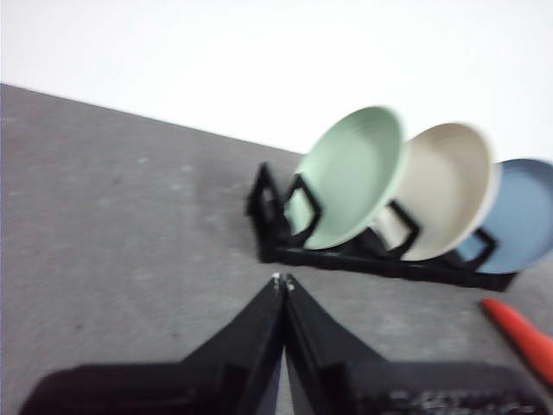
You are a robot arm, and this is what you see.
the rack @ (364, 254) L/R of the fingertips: Right.
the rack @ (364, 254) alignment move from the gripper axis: Right by 11.1 centimetres / down by 17.5 centimetres.
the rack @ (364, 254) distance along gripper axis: 36.4 centimetres.
